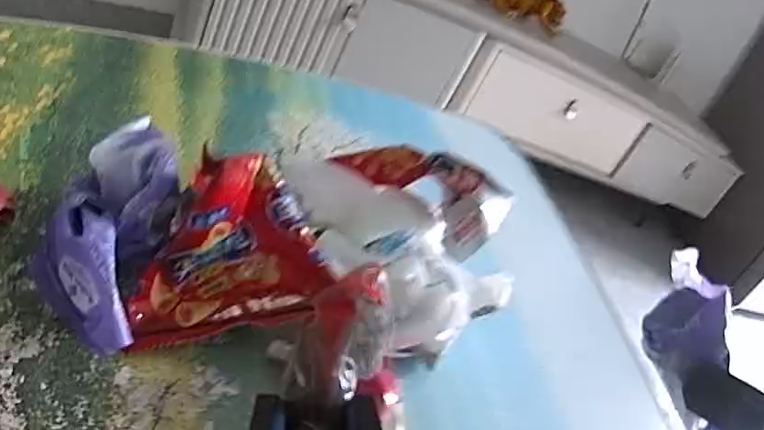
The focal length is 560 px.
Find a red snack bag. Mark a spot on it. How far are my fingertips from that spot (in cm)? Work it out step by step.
Where the fingertips would meet: at (315, 409), depth ≈ 13.1 cm
Red snack bag: at (240, 260), depth ≈ 21.7 cm
Forward = object depth - fingertip depth = 21.7 - 13.1 = 8.6 cm
Right of the fingertips ≈ -2.9 cm
Down from the fingertips ≈ -3.6 cm
Total distance = sqrt(forward^2 + right^2 + down^2) = sqrt(8.6^2 + (-2.9)^2 + (-3.6)^2) = 9.8 cm
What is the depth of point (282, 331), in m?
0.23
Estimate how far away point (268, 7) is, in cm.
102.0
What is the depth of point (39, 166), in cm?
24.3
